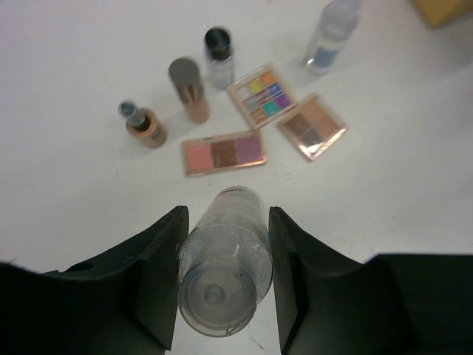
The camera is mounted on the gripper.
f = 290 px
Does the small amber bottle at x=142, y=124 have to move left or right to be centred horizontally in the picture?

Right.

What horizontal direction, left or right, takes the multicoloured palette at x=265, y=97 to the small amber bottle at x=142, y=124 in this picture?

Left.

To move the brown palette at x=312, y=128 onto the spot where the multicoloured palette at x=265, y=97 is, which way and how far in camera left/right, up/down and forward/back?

2.4 inches to the left / 1.7 inches up / 0.2 inches forward.

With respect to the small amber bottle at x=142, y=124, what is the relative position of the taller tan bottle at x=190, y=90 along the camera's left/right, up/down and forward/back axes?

2.3 inches to the right / 1.0 inches up / 1.4 inches back.

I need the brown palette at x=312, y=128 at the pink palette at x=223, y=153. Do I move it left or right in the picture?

Left.

